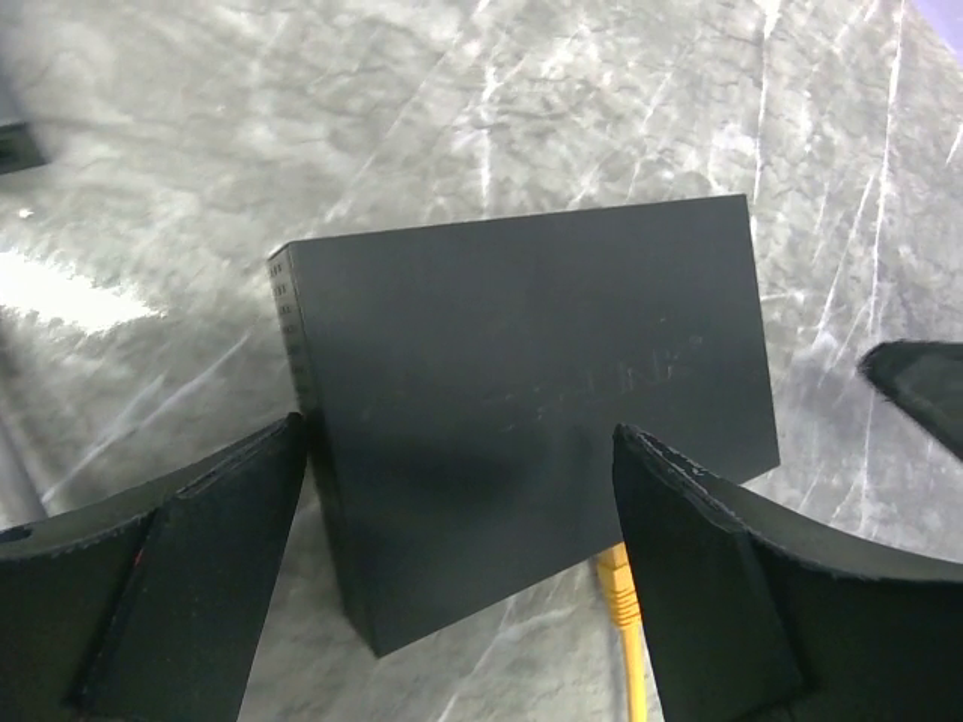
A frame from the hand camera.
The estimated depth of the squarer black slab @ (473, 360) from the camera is 14.9 cm.
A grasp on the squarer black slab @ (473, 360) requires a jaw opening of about 9.8 cm.
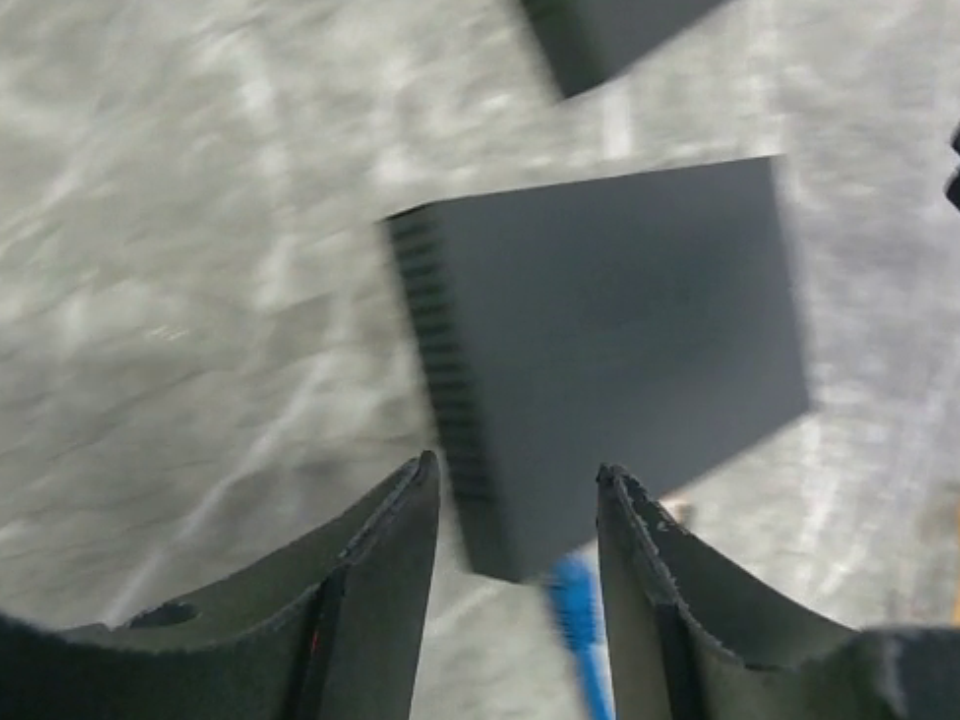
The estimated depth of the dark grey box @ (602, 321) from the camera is 22.3 cm.
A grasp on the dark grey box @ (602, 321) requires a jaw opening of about 9.3 cm.
